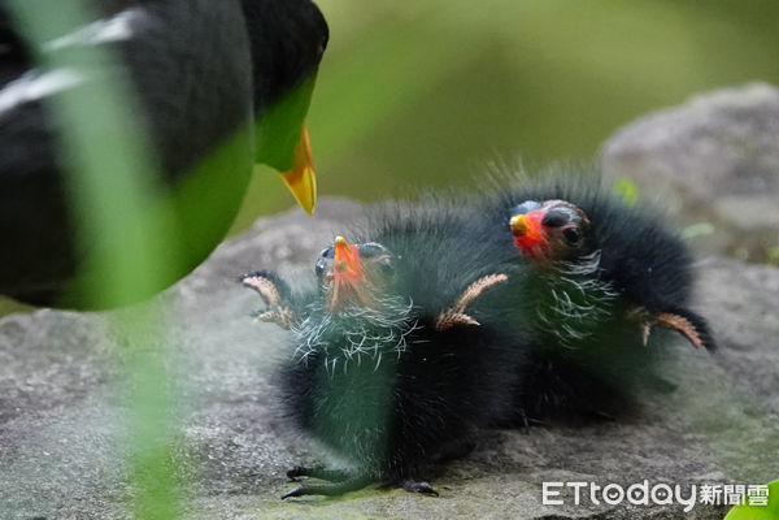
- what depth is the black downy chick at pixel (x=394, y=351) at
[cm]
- 48.0 cm from the camera.
